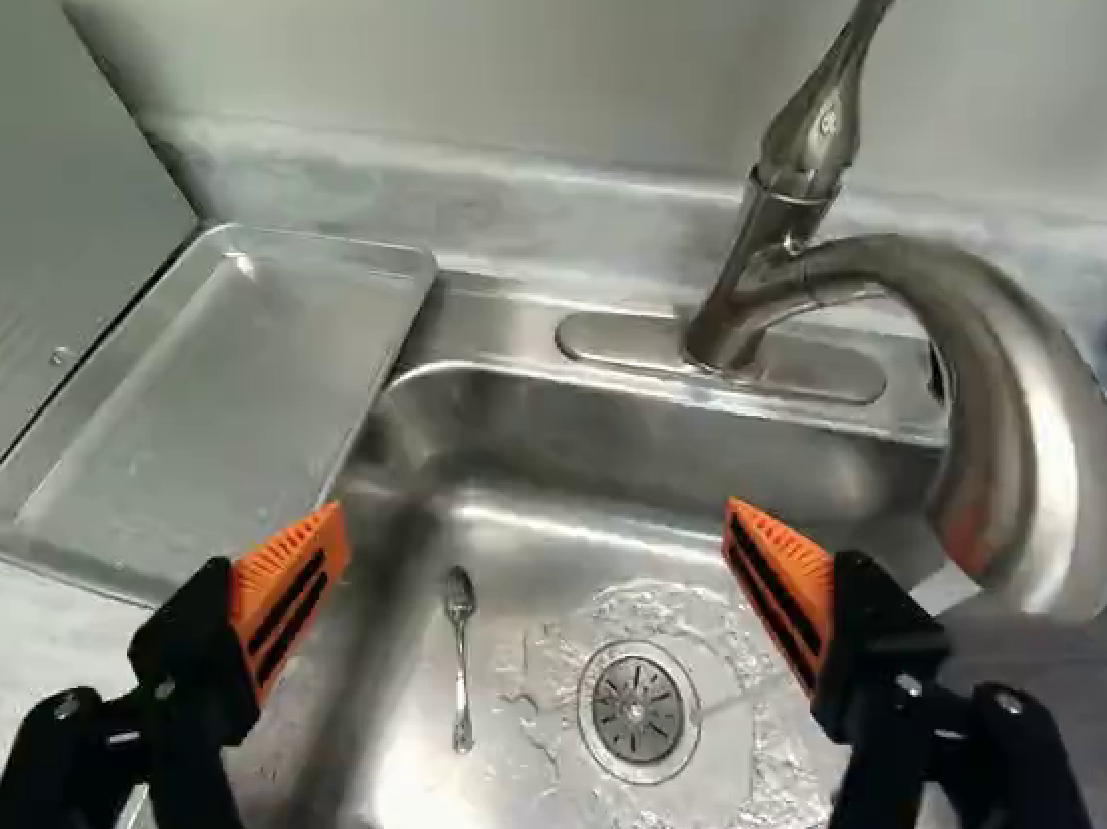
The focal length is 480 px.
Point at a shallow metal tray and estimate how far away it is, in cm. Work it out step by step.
Location: (201, 414)
Endpoints: (73, 583), (364, 241)
Size in pixels = √((364 - 73)² + (583 - 241)²) = 449 px
Real size ≈ 32.9 cm
Distance from the camera = focal length · real size / size in pixels = 480 · 32.9 / 449 = 35.2 cm
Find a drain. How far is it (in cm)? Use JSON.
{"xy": [639, 709], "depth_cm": 45.4}
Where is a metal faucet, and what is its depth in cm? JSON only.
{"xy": [1033, 434], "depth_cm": 13.7}
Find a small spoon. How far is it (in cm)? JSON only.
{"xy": [461, 635], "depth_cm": 48.2}
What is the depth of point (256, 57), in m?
0.375
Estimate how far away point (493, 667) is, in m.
0.470
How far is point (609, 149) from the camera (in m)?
0.383
